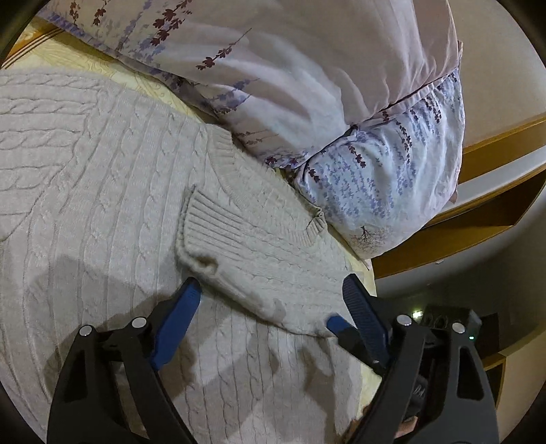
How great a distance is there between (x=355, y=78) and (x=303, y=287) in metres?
0.232

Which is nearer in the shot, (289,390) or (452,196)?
(289,390)

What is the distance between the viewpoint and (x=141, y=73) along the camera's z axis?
0.121 m

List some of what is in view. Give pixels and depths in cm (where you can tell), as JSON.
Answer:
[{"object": "cream cable-knit sweater", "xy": [96, 178]}, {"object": "wooden headboard shelf", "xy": [478, 212]}, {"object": "ribbed cuff", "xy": [205, 222], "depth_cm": 14.1}, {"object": "floral lilac pillow", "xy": [341, 102], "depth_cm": 19.7}]

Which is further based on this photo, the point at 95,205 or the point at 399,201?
the point at 399,201

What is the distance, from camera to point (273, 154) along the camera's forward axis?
9.00 inches

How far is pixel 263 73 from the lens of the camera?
5.62 inches

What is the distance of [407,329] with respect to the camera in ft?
0.198

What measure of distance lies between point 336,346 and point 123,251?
0.285 metres

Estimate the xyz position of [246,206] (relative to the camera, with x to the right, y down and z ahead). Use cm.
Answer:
(-2.3, -1.3, 18.6)

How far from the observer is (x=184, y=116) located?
14.5 cm

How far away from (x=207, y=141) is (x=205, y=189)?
0.144ft

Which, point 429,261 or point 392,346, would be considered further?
point 429,261

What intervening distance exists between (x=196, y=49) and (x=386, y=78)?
187 millimetres

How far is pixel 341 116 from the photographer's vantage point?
21.5 cm

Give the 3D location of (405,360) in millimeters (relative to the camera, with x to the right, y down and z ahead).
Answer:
(44, 46, 47)

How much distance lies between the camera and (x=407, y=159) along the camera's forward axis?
25.5 centimetres

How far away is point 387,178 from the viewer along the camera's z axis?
27.1cm
